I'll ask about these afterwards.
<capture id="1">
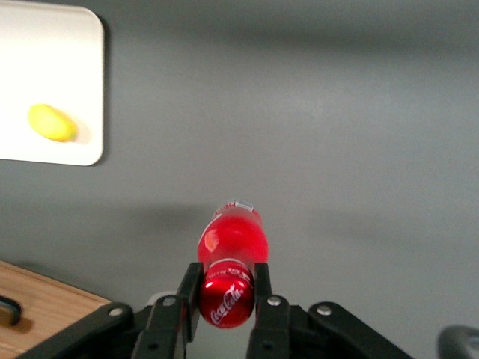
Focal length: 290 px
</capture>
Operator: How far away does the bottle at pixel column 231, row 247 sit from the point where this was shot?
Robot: 0.174 m
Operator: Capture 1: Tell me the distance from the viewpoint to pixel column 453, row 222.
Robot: 0.560 m
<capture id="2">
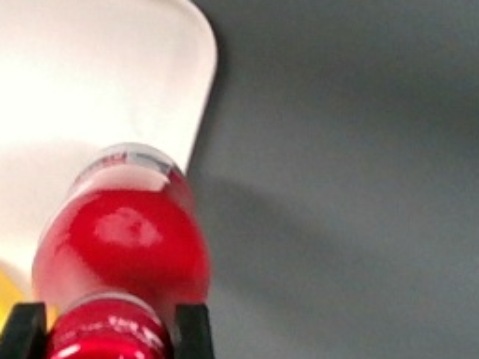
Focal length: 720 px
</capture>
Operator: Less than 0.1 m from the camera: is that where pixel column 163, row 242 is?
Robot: nope
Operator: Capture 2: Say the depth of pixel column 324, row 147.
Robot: 0.388 m
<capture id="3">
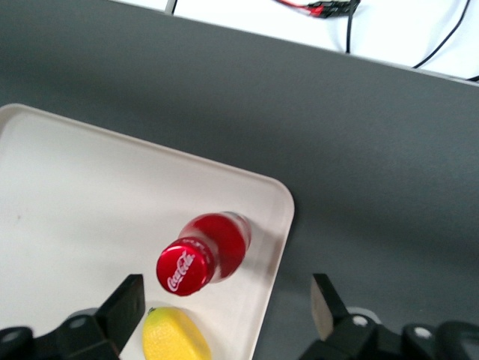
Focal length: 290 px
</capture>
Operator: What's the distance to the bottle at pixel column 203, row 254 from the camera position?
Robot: 0.146 m
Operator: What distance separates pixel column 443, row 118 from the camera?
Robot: 0.326 m
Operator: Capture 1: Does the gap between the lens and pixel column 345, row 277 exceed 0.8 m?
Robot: nope
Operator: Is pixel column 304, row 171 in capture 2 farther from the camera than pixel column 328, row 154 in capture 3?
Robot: yep
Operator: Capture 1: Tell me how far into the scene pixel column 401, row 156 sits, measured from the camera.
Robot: 0.536 m
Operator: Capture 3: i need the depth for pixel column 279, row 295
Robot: 0.317 m
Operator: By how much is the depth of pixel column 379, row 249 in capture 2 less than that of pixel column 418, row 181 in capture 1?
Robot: 0.151 m
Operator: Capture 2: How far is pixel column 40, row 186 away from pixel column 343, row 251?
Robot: 0.165 m
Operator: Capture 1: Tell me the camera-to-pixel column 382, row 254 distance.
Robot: 0.569 m
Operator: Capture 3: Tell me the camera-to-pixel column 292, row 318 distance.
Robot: 0.314 m
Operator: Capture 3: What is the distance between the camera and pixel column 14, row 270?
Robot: 0.335 m
